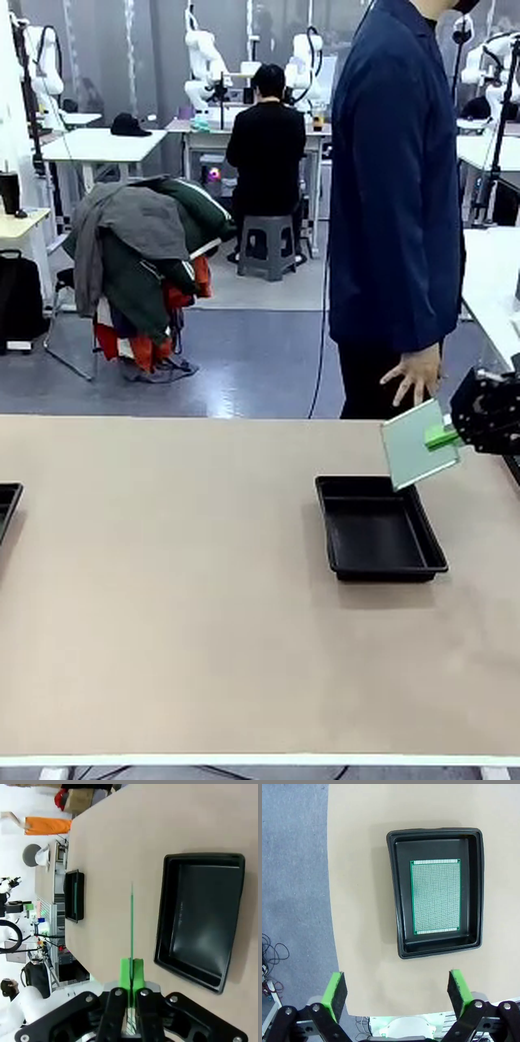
the spot at [343, 797] camera depth - 25.1 centimetres
depth reading for the board located at [436, 896] - 29.8 centimetres
excess range of the spot at [348, 933] relative to the spot at [510, 1010] - 23.1 centimetres
the spot at [274, 958] distance from viewpoint - 132.1 centimetres
depth reading for the spot at [274, 970] - 135.9 centimetres
